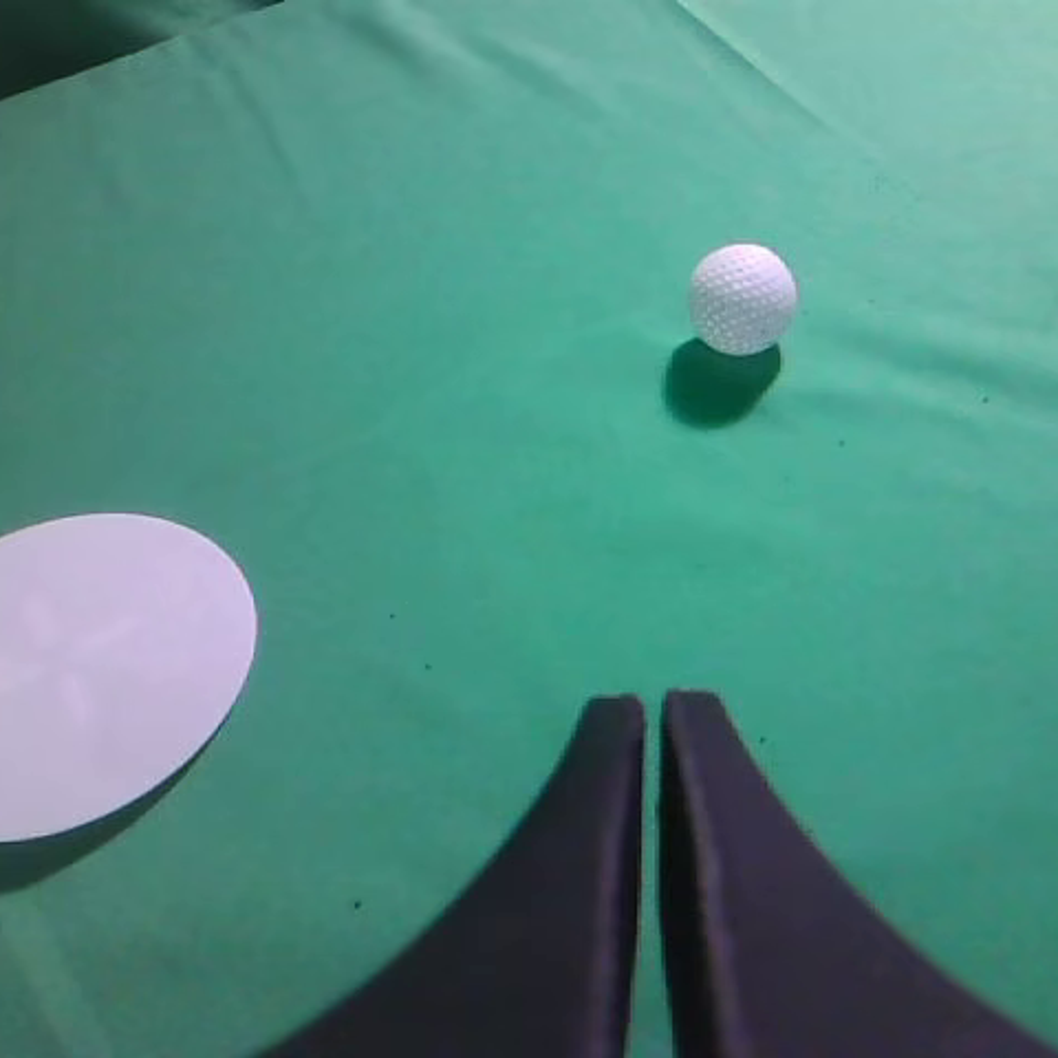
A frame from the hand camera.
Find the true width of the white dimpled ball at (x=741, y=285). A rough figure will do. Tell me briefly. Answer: For the white dimpled ball at (x=741, y=285), the width is 4 centimetres.
